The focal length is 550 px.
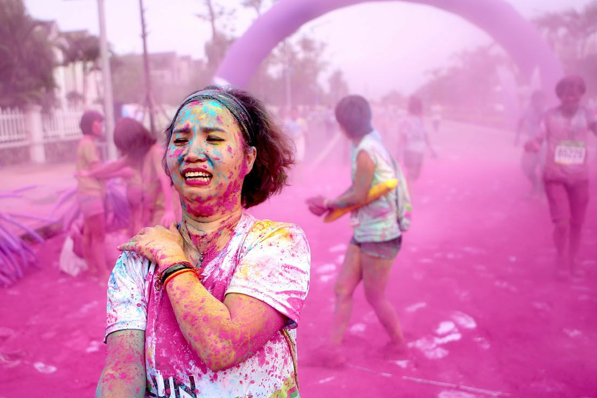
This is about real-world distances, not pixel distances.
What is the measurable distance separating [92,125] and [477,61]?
5422cm

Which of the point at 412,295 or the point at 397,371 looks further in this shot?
the point at 412,295

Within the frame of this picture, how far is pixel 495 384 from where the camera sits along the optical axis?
12.2 feet

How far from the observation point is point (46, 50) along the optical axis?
916 inches

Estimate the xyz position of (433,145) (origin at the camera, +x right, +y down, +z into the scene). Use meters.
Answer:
(6.71, -2.68, 28.31)

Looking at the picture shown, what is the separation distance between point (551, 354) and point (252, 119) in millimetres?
3457

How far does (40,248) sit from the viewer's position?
25.3 ft

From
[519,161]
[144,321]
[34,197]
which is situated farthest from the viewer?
[519,161]

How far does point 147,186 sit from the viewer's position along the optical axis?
18.4ft

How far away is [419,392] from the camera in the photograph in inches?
143

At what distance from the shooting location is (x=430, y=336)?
4523mm

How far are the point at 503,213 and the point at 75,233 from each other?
7115 millimetres

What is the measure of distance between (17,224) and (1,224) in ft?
0.65

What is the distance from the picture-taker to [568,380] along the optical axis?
12.4ft

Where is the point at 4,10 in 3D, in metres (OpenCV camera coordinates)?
(-11.89, -7.63, 21.96)

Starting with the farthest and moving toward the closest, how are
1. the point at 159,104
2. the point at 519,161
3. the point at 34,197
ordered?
the point at 519,161 → the point at 159,104 → the point at 34,197

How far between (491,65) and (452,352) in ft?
149

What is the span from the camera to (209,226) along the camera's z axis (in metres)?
1.57

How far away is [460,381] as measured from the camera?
3.79 m

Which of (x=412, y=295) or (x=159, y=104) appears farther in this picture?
(x=159, y=104)

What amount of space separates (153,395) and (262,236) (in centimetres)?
50

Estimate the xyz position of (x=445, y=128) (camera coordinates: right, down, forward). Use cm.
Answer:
(1157, -550, 4481)

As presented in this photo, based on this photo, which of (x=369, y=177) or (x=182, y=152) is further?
(x=369, y=177)
